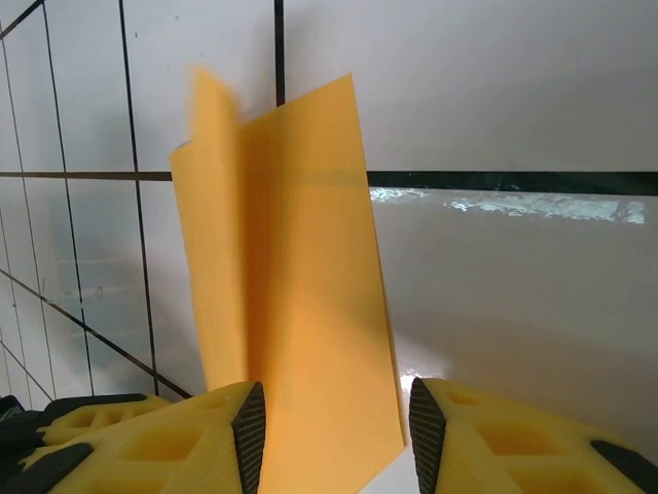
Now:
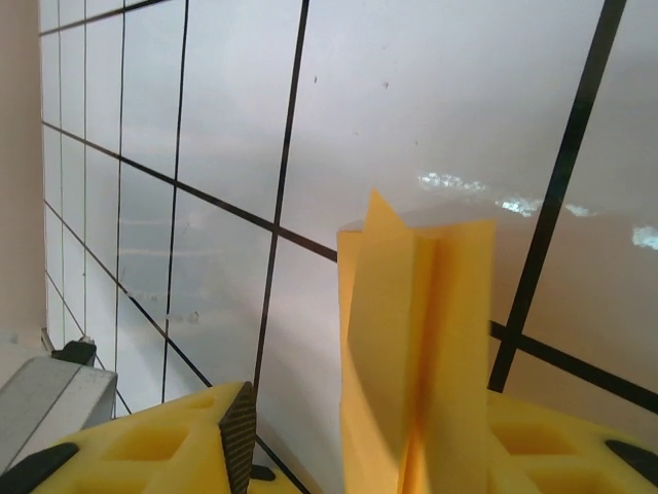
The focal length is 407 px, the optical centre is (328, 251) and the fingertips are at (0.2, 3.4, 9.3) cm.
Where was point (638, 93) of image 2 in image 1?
out of view
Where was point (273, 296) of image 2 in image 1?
[147, 240]
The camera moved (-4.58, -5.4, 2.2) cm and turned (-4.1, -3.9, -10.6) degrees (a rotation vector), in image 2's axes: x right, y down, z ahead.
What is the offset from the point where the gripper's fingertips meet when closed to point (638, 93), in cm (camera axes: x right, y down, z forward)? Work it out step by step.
Same point in image 1: out of view, so can't triangulate
Depth ≈ 7.8 cm
Right of the camera = (x − centre x) × depth ÷ focal length = (638 − 328) × 7.8 ÷ 407 = 5.9 cm
Down from the camera = (y − centre y) × depth ÷ focal length = (93 − 251) × 7.8 ÷ 407 = -3.0 cm
From the fingertips = (right, down, depth) − fingertips = (5.9, -3.0, 7.8) − (0.2, 3.4, 9.3) = (5.7, -6.4, -1.5) cm
Would closing now pinch that exact spot? no
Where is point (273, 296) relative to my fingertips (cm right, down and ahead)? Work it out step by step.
Same point in image 1: (147, 240)
Lens distortion: small
Corrected for the turn = (147, 240) rotated by (4.1, 3.9, 10.6) degrees = (186, 182)
Parallax in y = 182 − 296 = -114 px
Pixels from centre = 182 − 251 = -69 px
Depth = (focal length × move down − pixels from centre × move ahead) ÷ parallax = (407 × (-5.4) − (-69) × 2.2) ÷ (-114) = (-2197.8 − (-151.8)) ÷ (-114) = -2046 ÷ (-114) = 17.9 cm
Right of the camera = (x − centre x) × depth ÷ focal length = (273 − 328) × 17.9 ÷ 407 = -2.4 cm
Down from the camera = (y − centre y) × depth ÷ focal length = (296 − 251) × 17.9 ÷ 407 = 2.0 cm
From the fingertips = (right, down, depth) − fingertips = (-2.4, 2.0, 17.9) − (0.2, 3.4, 9.3) = (-2.6, -1.4, 8.6) cm
Would closing now pinch that exact spot? no
